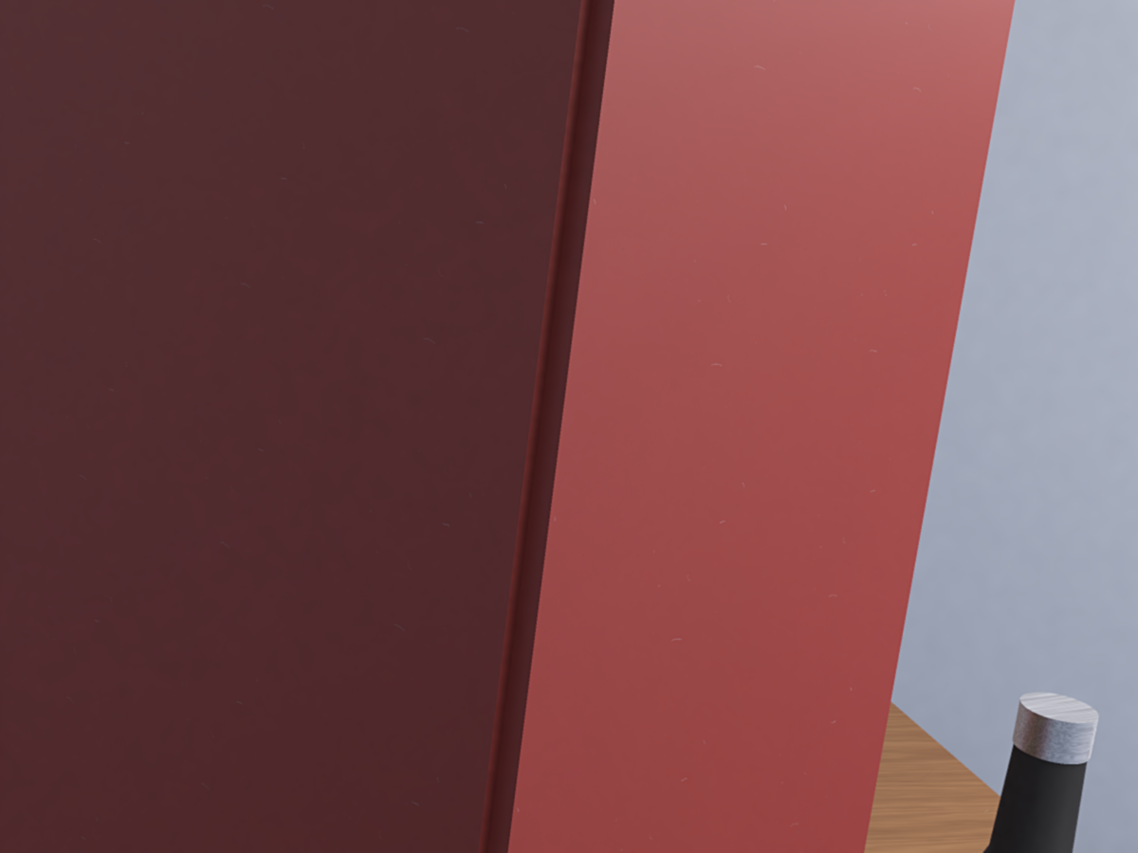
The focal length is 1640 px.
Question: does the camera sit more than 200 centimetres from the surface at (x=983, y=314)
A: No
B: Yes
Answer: B: Yes

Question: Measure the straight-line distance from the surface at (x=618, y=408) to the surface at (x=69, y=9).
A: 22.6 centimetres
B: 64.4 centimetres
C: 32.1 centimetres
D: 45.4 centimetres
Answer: A: 22.6 centimetres

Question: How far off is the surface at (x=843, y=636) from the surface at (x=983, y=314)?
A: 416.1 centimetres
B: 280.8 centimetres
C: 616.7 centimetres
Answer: B: 280.8 centimetres

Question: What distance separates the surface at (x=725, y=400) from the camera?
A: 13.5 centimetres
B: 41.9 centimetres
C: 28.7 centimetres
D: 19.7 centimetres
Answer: B: 41.9 centimetres

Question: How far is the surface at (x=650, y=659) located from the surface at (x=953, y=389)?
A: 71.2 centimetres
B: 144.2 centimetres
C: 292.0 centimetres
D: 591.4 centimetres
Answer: C: 292.0 centimetres

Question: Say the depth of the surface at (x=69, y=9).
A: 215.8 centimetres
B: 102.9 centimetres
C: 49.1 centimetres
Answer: C: 49.1 centimetres

